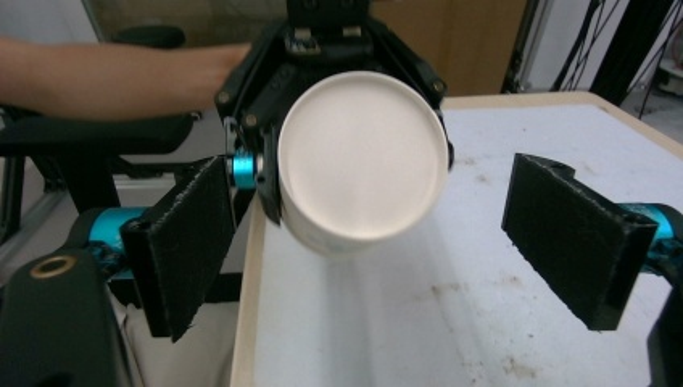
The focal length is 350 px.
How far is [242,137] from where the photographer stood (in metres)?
0.17

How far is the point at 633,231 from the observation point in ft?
0.21

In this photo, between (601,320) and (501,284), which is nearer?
(601,320)

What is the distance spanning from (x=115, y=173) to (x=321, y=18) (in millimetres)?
1584

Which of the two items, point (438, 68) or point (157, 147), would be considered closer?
point (157, 147)

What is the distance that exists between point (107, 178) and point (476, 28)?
5.876ft

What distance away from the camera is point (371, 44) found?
0.20 meters

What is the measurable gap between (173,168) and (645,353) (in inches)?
62.46

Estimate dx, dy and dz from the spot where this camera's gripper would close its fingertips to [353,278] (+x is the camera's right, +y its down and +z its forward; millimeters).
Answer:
(2, 65, 181)

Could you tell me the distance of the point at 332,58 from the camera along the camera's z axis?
195mm

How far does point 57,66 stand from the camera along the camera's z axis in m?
0.36

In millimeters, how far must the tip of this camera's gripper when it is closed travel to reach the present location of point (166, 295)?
63

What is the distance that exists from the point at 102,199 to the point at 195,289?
1.644ft

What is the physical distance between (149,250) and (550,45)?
218.7cm

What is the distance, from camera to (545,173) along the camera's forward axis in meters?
0.09

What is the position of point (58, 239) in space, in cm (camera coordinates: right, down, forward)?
(-98.8, 16.3, 121.5)

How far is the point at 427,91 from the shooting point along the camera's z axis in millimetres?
189

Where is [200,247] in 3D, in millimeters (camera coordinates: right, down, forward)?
(-34, 13, 85)

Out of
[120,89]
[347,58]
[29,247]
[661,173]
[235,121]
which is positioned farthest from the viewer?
[29,247]

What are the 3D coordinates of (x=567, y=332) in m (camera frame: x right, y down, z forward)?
(0.164, 0.102, 0.252)

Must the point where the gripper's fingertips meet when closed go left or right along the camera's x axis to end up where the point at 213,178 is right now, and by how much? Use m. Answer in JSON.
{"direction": "left", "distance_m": 0.043}

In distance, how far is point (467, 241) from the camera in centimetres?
32.5

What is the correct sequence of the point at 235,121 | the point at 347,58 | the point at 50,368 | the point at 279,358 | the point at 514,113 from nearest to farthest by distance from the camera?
1. the point at 50,368
2. the point at 235,121
3. the point at 347,58
4. the point at 279,358
5. the point at 514,113

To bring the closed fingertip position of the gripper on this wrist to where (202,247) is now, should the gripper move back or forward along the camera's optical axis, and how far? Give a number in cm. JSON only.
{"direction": "back", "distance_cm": 2.7}

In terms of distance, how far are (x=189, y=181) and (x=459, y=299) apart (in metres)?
0.25

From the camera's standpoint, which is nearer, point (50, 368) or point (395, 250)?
point (50, 368)

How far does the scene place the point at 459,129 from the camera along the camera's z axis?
49.3cm
